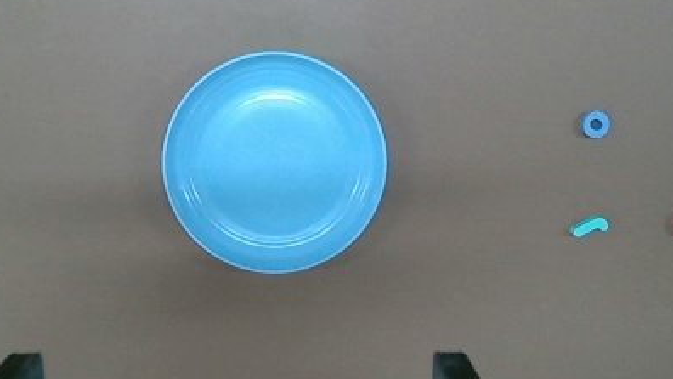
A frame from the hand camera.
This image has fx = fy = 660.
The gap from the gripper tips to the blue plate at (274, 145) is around 0.435 metres.
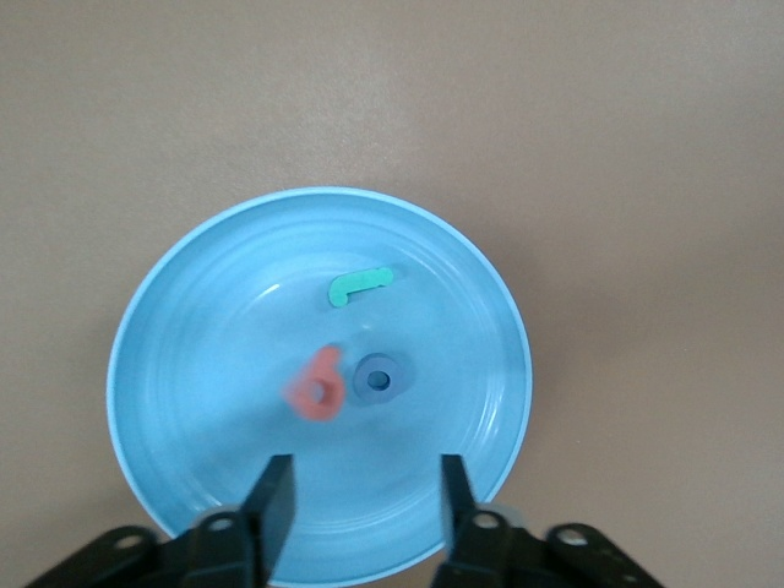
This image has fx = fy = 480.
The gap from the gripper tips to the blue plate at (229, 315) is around 0.108 metres.
